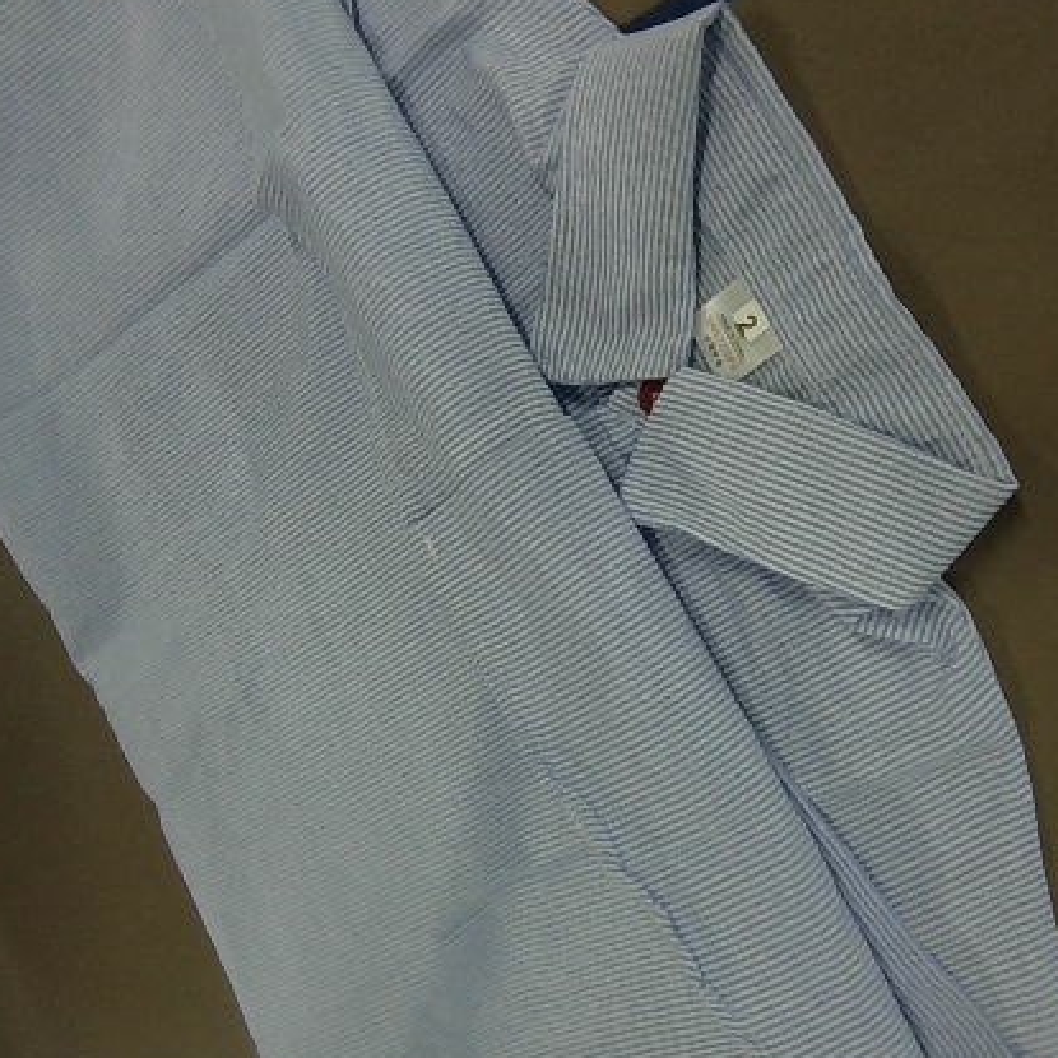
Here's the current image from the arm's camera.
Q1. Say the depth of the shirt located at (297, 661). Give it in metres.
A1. 0.437m

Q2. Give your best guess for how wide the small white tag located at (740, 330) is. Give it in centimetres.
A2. 2.2cm

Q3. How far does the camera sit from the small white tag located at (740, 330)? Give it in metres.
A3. 0.344m

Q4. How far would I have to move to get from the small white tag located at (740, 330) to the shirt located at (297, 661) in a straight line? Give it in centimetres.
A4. 21.0cm

